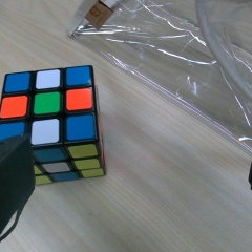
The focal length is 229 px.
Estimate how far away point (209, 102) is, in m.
0.198
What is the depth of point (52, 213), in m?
0.153
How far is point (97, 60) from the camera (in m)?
0.228
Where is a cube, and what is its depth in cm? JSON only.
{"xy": [48, 123], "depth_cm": 12.4}
